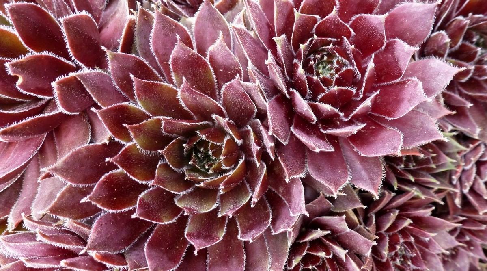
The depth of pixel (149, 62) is 16.7 centimeters.
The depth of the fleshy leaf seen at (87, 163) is 15.7 centimeters.
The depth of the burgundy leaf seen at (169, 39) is 16.1 centimeters.
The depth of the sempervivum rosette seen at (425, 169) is 20.1 centimeters.
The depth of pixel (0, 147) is 17.6 centimeters.
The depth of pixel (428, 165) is 19.6 centimeters.
